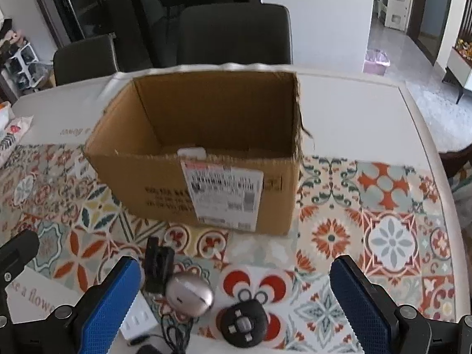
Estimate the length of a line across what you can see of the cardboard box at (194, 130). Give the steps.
Physical span ≈ 19.7 cm
Edge pixels: (184, 222), (202, 71)
Apparent span = sqrt((202 - 184)^2 + (222 - 71)^2) = 152 px
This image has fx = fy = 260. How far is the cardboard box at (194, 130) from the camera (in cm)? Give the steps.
Distance from the camera = focal length * physical span / apparent span = 260 * 19.7 / 152 = 33.7 cm
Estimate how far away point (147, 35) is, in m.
1.431
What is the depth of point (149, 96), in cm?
34.2
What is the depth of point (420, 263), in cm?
27.3
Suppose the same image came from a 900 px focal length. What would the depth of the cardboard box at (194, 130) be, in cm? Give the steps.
Distance from the camera = focal length * physical span / apparent span = 900 * 19.7 / 152 = 116.6 cm
